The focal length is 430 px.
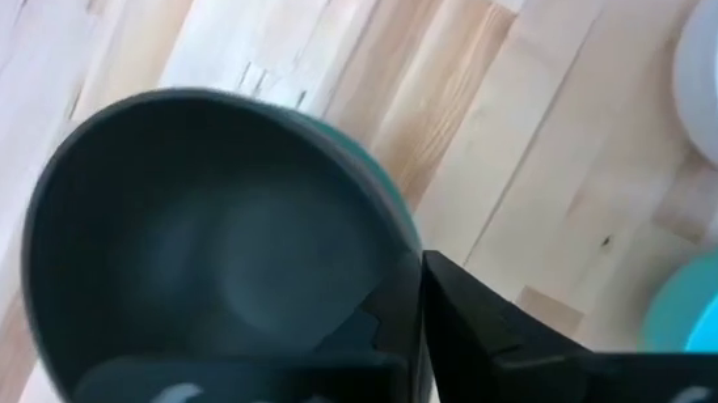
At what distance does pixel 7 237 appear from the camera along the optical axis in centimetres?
27.3

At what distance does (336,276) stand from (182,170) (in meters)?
0.071

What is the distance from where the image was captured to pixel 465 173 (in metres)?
0.262

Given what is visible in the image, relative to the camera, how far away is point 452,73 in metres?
0.254

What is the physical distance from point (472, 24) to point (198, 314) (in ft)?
0.708

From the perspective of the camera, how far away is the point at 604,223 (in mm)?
264

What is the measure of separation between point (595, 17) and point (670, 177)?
0.367ft

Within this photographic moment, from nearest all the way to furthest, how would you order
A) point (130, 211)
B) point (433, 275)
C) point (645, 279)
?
point (433, 275) < point (130, 211) < point (645, 279)

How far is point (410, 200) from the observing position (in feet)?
0.869

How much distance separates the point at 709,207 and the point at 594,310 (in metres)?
0.100

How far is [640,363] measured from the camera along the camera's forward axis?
0.034 meters

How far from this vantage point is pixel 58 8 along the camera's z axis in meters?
0.253

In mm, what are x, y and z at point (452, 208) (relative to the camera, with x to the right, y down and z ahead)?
(59, 4, 265)

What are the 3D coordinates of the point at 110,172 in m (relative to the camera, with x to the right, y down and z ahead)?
(-0.082, -0.010, 0.144)

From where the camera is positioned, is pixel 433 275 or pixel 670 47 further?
pixel 670 47

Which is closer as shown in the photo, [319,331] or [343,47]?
[319,331]

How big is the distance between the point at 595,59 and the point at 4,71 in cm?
35.5

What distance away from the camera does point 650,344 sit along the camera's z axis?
236 millimetres

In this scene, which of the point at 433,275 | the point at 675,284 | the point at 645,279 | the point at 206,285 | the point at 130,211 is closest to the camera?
the point at 433,275

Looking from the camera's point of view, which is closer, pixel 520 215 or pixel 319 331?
pixel 319 331

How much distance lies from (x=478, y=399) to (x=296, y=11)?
0.242m

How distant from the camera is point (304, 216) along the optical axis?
0.176 m

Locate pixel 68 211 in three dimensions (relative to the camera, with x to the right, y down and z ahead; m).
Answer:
(-0.096, 0.003, 0.143)
